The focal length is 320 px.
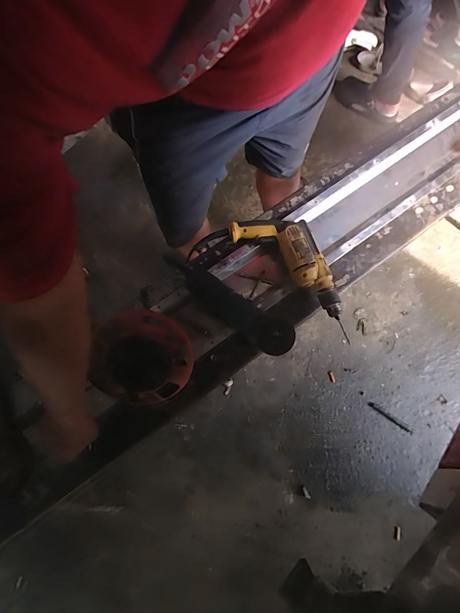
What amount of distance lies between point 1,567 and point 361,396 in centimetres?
120.8

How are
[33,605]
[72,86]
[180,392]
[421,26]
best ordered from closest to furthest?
[72,86], [180,392], [33,605], [421,26]

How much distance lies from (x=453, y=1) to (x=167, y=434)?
2162mm

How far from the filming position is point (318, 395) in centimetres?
114.3

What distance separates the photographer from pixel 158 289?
0.74 m

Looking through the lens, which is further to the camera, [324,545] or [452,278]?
[452,278]

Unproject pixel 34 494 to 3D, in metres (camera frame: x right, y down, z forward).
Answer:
(-0.375, 0.361, 0.617)

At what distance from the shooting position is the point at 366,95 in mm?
1405

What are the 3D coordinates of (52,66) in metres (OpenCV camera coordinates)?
(-0.118, -0.159, 0.213)

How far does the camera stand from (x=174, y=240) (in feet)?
2.66

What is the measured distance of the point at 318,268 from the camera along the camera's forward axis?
2.251 feet

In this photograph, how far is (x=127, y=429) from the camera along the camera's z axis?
2.066 ft

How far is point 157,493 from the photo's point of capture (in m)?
1.03

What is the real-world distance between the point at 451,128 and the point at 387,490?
108.7cm

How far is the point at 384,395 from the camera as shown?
1.13m

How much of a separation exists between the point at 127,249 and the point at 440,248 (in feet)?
4.12

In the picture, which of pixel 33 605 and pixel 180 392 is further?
pixel 33 605

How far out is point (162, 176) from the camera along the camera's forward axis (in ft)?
2.13

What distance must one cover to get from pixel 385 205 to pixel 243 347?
0.50 m

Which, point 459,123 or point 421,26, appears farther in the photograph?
point 421,26

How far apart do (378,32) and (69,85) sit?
179.1 centimetres

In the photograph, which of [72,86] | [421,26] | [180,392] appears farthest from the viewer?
[421,26]

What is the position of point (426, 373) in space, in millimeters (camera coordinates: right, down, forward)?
(706, 240, 1156)
